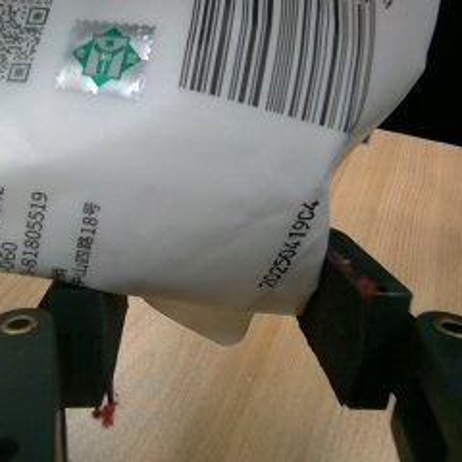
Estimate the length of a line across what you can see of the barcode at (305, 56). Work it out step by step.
Actual size: about 2.7 cm
Edge pixels: (188, 37), (371, 68)
Size in the image = sqrt((371 - 188)^2 + (68 - 37)^2) = 186 px
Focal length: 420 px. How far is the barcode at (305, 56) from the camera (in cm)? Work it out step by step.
Distance from the camera = focal length * actual size / size in the image = 420 * 2.7 / 186 = 6.1 cm
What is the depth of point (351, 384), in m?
0.07
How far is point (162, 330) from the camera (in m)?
0.18
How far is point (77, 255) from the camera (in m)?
0.06
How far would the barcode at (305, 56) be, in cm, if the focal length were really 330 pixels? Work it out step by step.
Distance from the camera = focal length * actual size / size in the image = 330 * 2.7 / 186 = 4.8 cm
